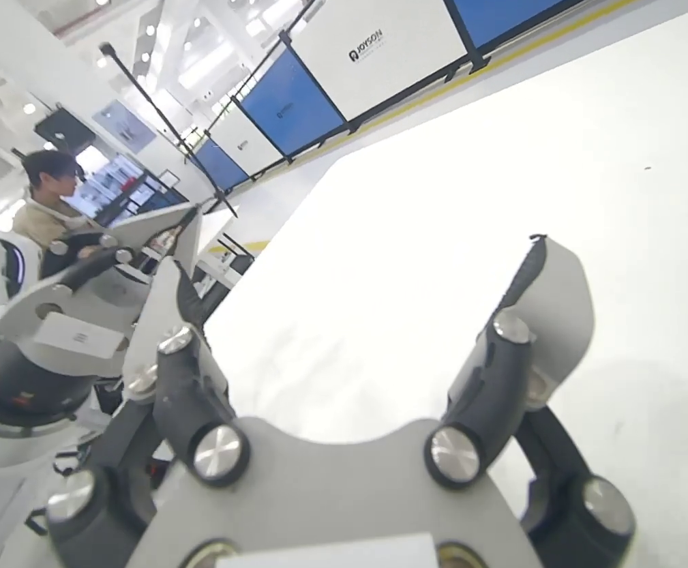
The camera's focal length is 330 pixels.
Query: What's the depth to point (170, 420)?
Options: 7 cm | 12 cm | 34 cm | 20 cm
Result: 7 cm
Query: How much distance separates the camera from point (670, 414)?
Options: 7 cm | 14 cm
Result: 14 cm
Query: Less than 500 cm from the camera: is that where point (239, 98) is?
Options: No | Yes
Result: Yes
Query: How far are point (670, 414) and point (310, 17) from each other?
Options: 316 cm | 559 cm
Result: 316 cm
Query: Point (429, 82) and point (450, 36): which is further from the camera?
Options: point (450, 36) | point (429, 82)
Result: point (429, 82)
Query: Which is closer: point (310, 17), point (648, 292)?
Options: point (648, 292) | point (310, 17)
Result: point (648, 292)
